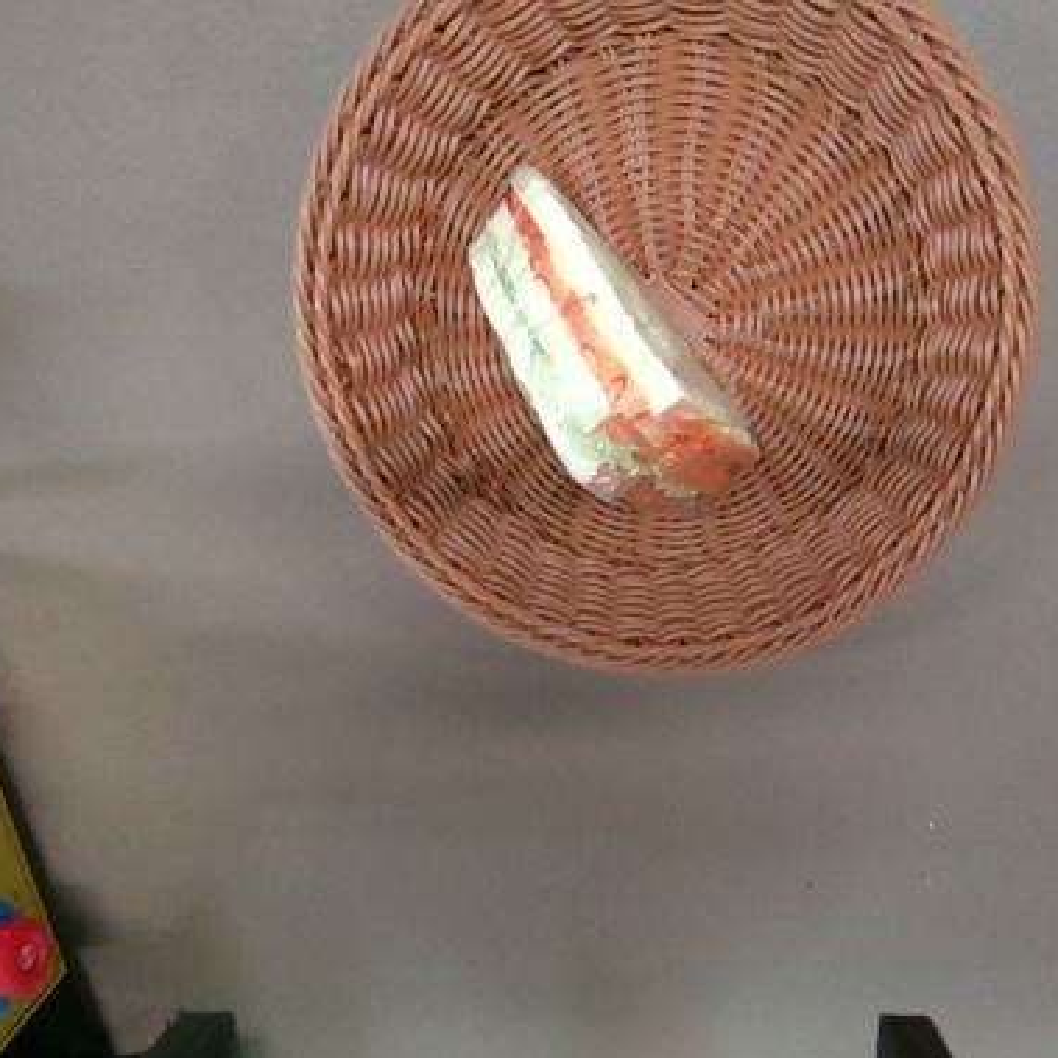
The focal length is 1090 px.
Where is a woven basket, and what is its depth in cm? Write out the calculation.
Location: (796, 166)
Endpoints: (300, 336), (1031, 336)
Apparent size = 1031 - 300 = 731 px
Real size: about 29.1 cm
Depth = focal length * real size / apparent size = 1090 * 29.1 / 731 = 43.4 cm
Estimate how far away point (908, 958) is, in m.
0.611
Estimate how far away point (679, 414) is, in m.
0.375
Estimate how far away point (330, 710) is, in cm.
56.6
